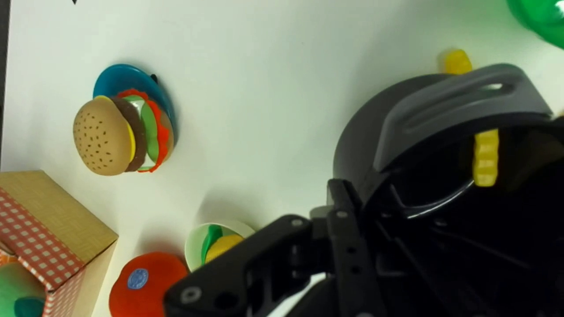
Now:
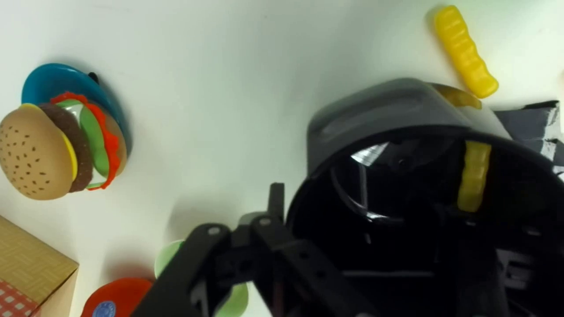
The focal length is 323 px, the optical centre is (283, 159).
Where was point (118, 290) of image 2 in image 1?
[151, 261]
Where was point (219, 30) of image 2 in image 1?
[263, 49]
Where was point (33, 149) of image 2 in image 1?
[104, 132]
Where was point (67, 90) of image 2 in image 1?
[132, 87]
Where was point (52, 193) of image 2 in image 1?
[112, 171]
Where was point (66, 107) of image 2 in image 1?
[131, 101]
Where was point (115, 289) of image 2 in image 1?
[149, 259]
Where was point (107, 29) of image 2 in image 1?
[171, 40]
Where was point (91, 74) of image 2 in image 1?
[153, 75]
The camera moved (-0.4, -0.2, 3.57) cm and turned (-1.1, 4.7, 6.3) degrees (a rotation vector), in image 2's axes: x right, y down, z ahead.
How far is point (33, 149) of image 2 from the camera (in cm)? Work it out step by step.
In image 1: (104, 132)
Lens distortion: small
With the camera's turn undone = (104, 132) rotated by (1.1, -4.7, -6.3) degrees = (65, 147)
Shift in x = 65 - 33 = 32 px
Pixels from centre = 65 - 283 = -218 px
Depth = (focal length * move right - pixels from centre * move ahead) / shift = (323 * (-0.4) - (-218) * 3.57) / 32 = (-129.2 - (-778.26)) / 32 = 649.06 / 32 = 20.3 cm
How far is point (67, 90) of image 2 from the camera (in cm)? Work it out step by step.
In image 1: (132, 87)
Lens distortion: small
With the camera's turn undone = (132, 87) rotated by (1.1, -4.7, -6.3) degrees = (90, 96)
Shift in x = 90 - 67 = 23 px
Pixels from centre = 90 - 283 = -193 px
Depth = (focal length * move right - pixels from centre * move ahead) / shift = (323 * (-0.4) - (-193) * 3.57) / 23 = (-129.2 - (-689.01)) / 23 = 559.81 / 23 = 24.3 cm
